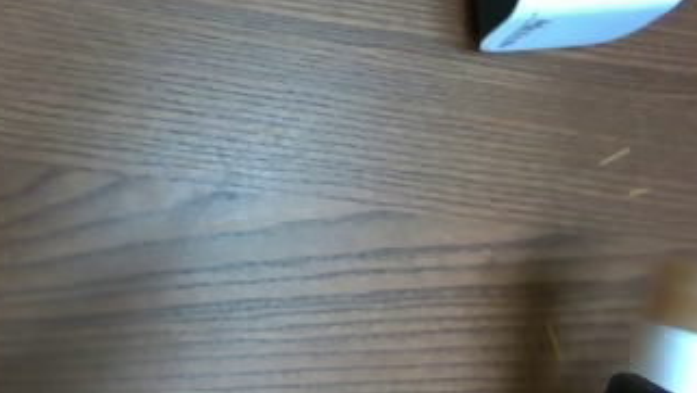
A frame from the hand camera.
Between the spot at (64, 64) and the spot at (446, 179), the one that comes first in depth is the spot at (64, 64).
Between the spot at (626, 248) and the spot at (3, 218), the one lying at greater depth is the spot at (626, 248).
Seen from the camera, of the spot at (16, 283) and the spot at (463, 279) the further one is the spot at (463, 279).
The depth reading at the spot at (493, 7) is 36.0 cm.
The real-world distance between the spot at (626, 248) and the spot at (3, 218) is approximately 32.6 cm.
